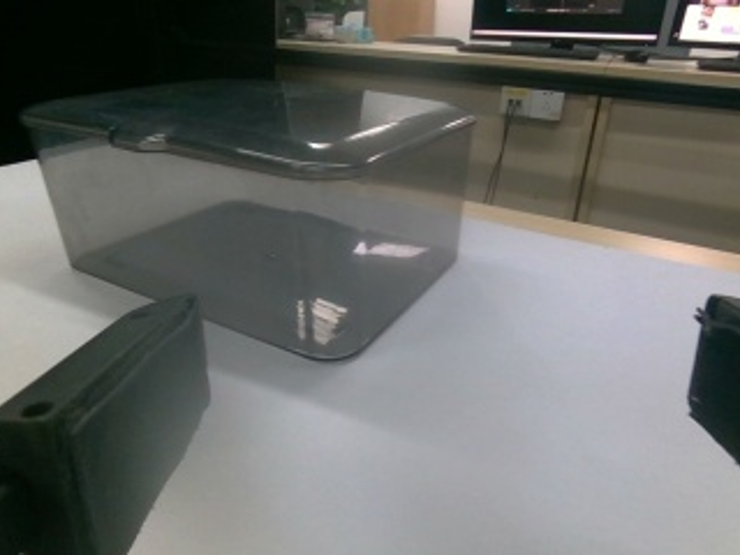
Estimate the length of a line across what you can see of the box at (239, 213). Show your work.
Actual span ≈ 25.6 cm
Edge pixels: (50, 193), (460, 237)
Span in pixels = √((460 - 50)² + (237 - 193)²) = 412 px
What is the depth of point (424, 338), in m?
0.27
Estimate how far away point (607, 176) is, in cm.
143.2
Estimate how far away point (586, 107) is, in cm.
136.7
